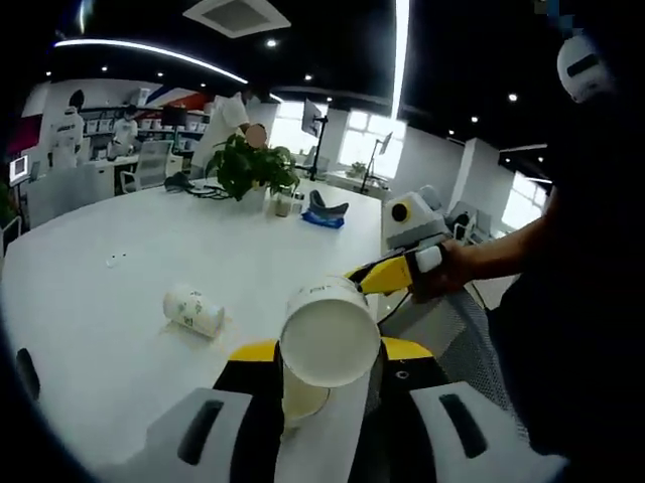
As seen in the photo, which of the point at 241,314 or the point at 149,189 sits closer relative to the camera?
the point at 241,314

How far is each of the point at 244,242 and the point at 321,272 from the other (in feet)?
0.801

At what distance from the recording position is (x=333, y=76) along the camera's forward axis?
3.717 metres

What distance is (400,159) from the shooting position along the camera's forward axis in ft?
16.281

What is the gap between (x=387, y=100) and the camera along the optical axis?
13.571ft

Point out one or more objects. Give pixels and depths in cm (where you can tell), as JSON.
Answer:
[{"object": "paper cup", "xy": [330, 335], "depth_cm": 9.6}, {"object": "white table", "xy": [122, 303]}, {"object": "person", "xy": [574, 303]}, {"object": "potted plant", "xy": [247, 166], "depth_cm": 70.2}]

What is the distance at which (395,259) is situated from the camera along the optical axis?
177 millimetres

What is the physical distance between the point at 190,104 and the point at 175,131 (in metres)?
2.065

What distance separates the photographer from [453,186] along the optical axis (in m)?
4.730

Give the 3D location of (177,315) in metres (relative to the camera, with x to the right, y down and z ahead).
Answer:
(-0.217, 0.109, 0.241)

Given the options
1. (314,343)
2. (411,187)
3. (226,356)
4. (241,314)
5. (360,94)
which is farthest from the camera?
(411,187)

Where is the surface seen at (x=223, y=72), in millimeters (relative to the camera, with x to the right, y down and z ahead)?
(-2263, -3667, 3147)

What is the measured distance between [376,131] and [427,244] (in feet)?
18.660

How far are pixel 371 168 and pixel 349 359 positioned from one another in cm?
333.5

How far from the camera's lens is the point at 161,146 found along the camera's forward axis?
1606 millimetres

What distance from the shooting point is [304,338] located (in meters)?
0.095

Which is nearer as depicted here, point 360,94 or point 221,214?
point 221,214

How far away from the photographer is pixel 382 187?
134.57 inches
